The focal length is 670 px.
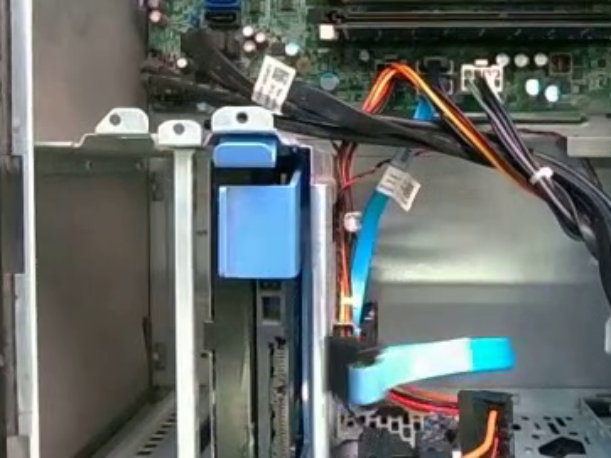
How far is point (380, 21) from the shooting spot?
12.15 inches

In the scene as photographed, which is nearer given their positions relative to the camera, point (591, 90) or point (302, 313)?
point (302, 313)

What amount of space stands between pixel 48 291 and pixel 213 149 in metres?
0.089

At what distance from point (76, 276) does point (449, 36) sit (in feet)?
0.618

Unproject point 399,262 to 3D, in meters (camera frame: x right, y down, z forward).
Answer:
(0.049, 0.017, 0.343)

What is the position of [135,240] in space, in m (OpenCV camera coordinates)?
(-0.081, 0.005, 0.331)

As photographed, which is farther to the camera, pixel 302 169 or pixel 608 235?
pixel 608 235

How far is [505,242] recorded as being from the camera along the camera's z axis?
33.5cm

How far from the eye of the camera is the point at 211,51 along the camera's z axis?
0.883 feet

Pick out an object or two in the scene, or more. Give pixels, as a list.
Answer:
- blue SATA cable (424, 370)

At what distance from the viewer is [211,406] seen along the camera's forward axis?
7.90 inches

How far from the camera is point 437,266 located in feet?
1.118

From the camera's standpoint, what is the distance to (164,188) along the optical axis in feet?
1.148

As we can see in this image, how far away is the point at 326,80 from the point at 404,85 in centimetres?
3.7

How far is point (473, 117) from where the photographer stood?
1.025 feet

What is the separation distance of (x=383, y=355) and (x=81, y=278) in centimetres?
12.5

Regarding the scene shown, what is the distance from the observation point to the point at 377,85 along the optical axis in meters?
0.283

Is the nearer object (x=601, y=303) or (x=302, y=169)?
(x=302, y=169)
